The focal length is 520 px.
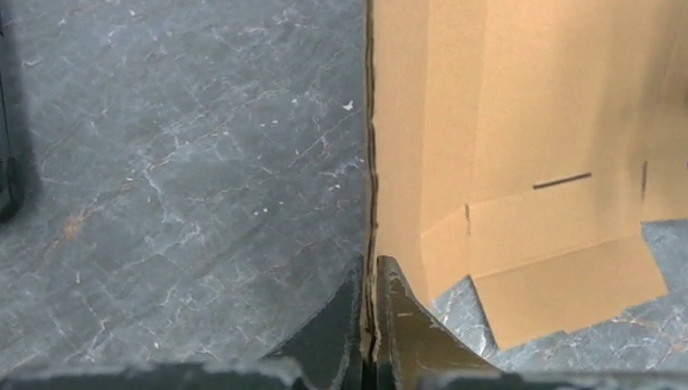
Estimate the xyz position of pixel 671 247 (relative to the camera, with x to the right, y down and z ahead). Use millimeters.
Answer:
(300, 48, 448)

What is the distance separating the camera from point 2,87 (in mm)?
406

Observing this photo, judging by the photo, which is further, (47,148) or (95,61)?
(95,61)

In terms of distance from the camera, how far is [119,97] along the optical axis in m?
0.419

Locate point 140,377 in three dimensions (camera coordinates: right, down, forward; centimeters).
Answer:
(-1.3, 1.2, 3.5)

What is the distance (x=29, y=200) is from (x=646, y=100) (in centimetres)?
46.4

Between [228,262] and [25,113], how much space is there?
190 millimetres

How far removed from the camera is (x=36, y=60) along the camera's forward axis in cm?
41.9

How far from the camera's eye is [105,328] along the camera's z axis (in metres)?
0.357

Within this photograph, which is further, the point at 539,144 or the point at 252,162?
the point at 252,162

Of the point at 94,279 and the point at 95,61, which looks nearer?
the point at 94,279

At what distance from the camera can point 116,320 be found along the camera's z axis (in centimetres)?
36.0

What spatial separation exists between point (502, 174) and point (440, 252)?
0.075 m

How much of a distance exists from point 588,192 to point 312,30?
27.9cm

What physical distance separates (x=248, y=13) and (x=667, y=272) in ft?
1.441

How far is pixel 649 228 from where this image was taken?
45.2cm

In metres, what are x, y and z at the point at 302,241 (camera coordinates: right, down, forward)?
(-0.031, 0.036, 0.399)

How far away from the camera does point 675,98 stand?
38.6 cm

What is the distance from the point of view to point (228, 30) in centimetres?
45.6

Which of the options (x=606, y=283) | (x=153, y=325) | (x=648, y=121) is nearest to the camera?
(x=153, y=325)

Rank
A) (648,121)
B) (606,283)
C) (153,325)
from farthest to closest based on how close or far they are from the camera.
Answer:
1. (606,283)
2. (648,121)
3. (153,325)

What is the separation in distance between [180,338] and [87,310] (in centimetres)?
6.4

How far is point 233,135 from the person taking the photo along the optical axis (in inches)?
16.60
